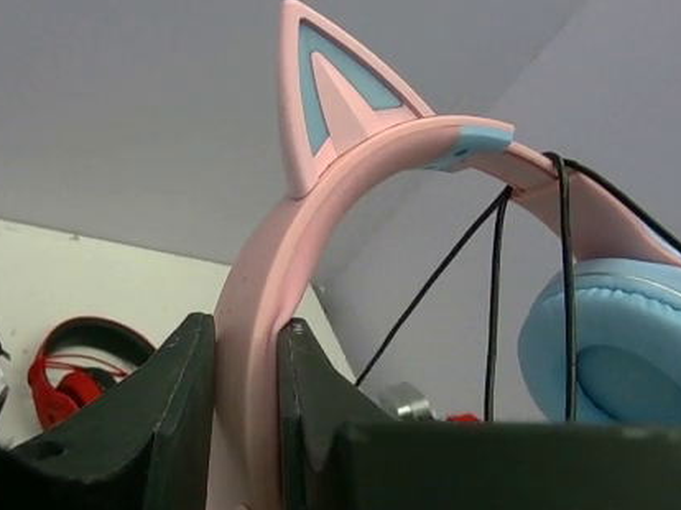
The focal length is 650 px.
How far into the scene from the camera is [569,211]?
21.5 cm

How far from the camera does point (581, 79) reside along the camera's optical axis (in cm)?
89.6

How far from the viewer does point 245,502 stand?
122 mm

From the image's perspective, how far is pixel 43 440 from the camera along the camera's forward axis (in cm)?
7.4

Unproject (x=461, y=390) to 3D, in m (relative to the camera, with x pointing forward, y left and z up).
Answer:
(0.930, -0.168, -0.192)

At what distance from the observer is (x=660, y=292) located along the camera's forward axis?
7.79 inches

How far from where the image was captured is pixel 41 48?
64.2 centimetres

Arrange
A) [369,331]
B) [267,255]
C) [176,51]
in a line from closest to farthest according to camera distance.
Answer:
[267,255]
[176,51]
[369,331]

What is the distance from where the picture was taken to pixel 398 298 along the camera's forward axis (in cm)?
104.0

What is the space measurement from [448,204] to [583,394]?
2.589 feet

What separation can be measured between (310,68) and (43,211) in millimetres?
734

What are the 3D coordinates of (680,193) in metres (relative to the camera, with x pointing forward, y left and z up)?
(0.784, -0.390, 0.071)

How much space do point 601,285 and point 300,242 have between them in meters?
0.115

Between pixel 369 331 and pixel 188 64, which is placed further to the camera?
pixel 369 331

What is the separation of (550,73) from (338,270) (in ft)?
1.508

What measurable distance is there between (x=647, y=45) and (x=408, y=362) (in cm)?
53.6

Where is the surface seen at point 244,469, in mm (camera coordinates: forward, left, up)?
(122, 19, -41)

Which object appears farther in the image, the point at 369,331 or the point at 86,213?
the point at 369,331

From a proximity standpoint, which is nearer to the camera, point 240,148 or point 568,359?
point 568,359

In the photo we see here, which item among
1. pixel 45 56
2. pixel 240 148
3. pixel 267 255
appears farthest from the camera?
pixel 240 148

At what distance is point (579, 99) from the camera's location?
35.14 inches

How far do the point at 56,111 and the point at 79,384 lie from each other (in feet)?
1.038

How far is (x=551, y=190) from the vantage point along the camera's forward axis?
21.6 centimetres
